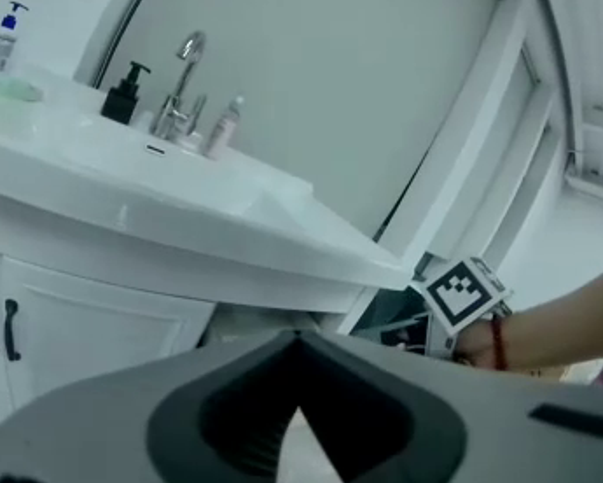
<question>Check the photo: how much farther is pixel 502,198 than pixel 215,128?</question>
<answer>1234 millimetres</answer>
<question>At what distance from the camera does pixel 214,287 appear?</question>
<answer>359 millimetres</answer>
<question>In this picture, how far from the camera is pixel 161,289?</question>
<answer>324 millimetres</answer>
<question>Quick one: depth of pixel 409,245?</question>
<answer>1410 millimetres</answer>
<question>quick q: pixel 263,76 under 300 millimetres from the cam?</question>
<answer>no</answer>
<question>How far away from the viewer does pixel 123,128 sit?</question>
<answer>474 millimetres</answer>
